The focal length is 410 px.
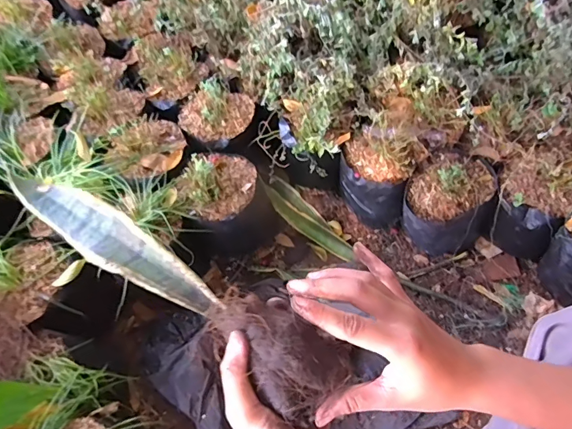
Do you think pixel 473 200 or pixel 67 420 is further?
pixel 473 200

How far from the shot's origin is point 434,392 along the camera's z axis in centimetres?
27.4

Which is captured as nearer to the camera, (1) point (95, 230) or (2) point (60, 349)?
(1) point (95, 230)

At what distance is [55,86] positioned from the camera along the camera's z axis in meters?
0.991

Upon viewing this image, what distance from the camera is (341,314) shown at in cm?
26.2

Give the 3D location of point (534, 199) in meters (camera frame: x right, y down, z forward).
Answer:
(0.412, -0.025, 0.635)

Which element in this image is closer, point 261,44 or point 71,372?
point 71,372

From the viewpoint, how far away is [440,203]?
0.685 metres

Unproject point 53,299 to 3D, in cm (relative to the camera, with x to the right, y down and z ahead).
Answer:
(-36.6, 13.7, 71.9)

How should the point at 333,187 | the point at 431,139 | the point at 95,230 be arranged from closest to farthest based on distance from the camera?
the point at 95,230 → the point at 431,139 → the point at 333,187

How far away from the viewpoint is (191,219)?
74.3cm

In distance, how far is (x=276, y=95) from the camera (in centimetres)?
80.4

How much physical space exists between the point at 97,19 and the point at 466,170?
0.918m

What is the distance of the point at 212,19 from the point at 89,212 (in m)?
0.666

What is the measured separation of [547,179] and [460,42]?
0.976 ft

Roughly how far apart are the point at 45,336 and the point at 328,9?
2.405ft

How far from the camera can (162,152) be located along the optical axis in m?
0.811

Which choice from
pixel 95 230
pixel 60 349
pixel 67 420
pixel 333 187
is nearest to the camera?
pixel 95 230

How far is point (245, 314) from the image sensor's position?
0.976 feet

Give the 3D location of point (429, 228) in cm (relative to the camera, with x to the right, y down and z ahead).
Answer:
(25.4, 2.4, 69.8)

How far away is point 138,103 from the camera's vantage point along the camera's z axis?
906 mm

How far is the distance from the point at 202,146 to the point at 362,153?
0.304 meters

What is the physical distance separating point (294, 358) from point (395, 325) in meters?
0.073
